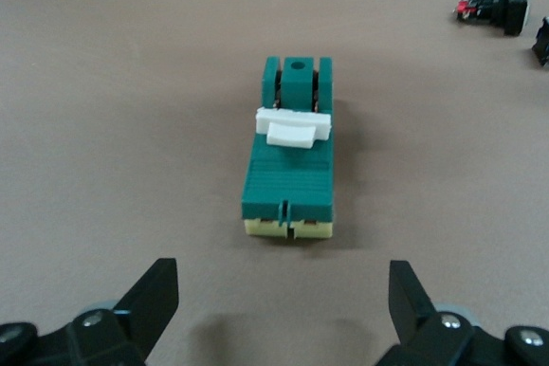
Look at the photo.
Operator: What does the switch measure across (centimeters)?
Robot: 4.3
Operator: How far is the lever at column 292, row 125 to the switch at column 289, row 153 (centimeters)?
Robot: 1.5
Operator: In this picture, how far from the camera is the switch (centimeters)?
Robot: 19.3
